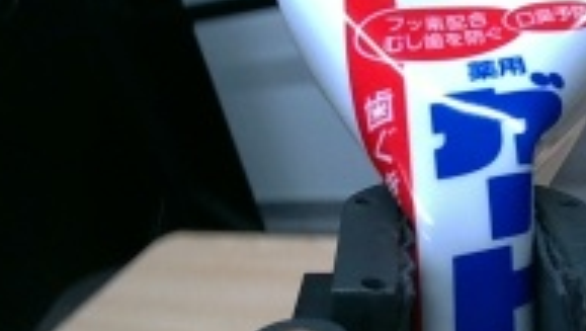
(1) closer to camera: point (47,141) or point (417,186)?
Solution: point (417,186)
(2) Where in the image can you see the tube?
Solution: (475,229)
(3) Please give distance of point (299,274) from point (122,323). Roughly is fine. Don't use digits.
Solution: fifteen centimetres
